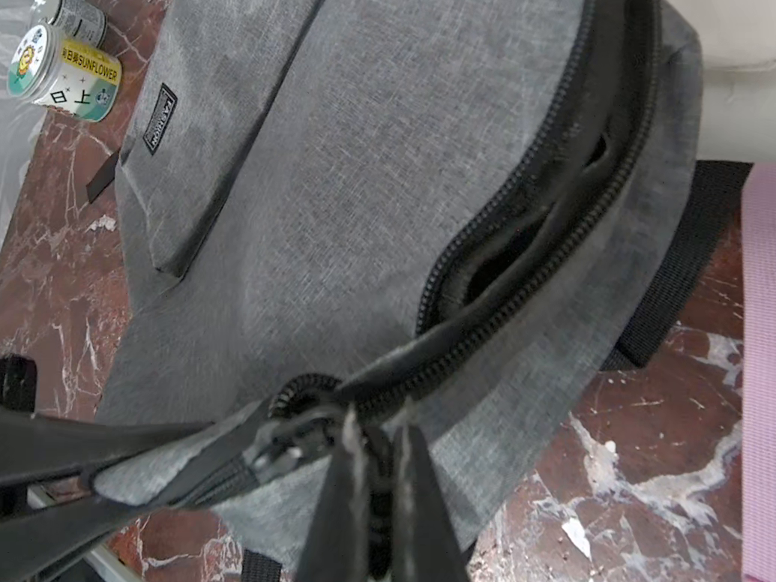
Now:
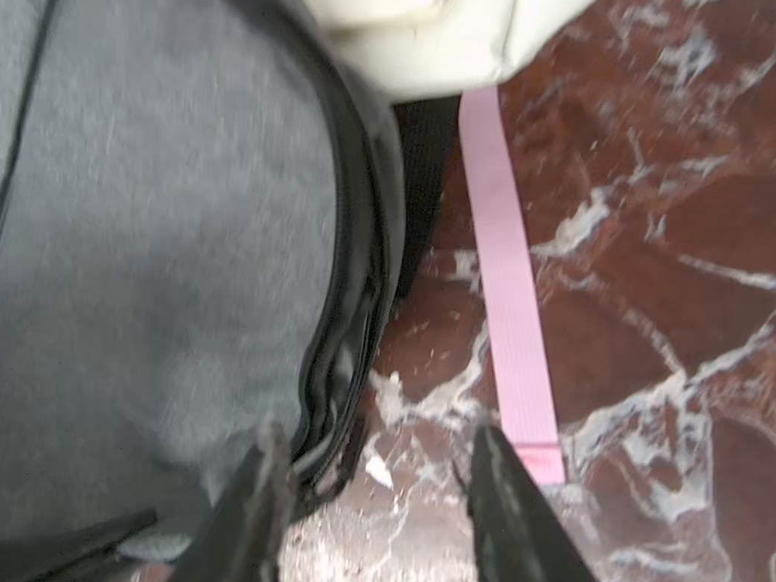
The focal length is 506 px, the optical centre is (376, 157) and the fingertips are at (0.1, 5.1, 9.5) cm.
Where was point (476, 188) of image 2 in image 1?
[753, 269]
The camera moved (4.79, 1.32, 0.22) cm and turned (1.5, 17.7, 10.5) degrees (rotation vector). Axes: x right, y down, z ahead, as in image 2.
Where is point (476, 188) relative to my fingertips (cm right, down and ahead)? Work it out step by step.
Same point in image 1: (753, 269)
Lens distortion: small
Corrected for the turn = (753, 269) rotated by (-1.5, -17.7, -10.5) degrees = (564, 217)
Parallax in x = 564 - 476 = 88 px
Pixels from centre = 564 - 376 = 188 px
Depth = (focal length * move right - pixels from centre * move ahead) / parallax = (506 * 4.79 - 188 * 0.22) / 88 = (2423.74 - 41.36) / 88 = 2382.38 / 88 = 27.1 cm
Right of the camera ~ 5.3 cm
Down from the camera ~ 1.5 cm
Offset = (right, down, depth) - fingertips = (5.3, 1.5, 27.1) - (0.1, 5.1, 9.5) = (5.2, -3.6, 17.6) cm
Between the fingers? no
